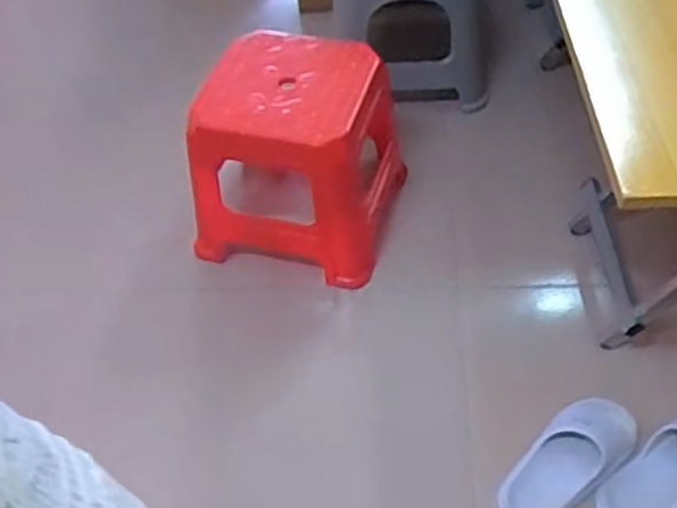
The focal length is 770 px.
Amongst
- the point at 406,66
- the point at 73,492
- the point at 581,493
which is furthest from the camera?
the point at 406,66

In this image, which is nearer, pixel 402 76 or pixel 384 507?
pixel 384 507

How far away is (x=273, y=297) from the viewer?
116.2 centimetres

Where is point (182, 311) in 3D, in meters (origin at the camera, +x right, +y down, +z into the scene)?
(-0.240, 0.089, 1.190)

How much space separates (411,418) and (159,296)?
427 mm

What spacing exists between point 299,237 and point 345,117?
0.626 ft

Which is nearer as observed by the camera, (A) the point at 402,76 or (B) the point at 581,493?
(B) the point at 581,493

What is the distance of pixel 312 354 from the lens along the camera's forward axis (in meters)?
1.147

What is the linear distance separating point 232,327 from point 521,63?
0.775 m

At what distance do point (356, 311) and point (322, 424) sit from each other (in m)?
0.178

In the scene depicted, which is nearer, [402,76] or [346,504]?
[346,504]

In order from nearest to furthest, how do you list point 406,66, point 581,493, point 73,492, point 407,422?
point 73,492 → point 581,493 → point 407,422 → point 406,66

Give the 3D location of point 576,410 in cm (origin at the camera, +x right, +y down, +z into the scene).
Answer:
(31.3, 20.6, 100.4)

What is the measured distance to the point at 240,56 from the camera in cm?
107.8

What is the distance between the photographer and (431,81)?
1.441m

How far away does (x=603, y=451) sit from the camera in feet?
3.172

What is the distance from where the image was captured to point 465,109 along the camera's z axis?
4.744 feet

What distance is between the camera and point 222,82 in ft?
3.519

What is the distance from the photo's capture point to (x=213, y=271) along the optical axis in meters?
1.168

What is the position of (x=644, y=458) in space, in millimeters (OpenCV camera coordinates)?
(395, 263, 983)

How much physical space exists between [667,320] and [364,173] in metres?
0.569

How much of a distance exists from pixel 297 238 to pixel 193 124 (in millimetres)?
222

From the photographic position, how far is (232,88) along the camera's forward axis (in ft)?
3.468
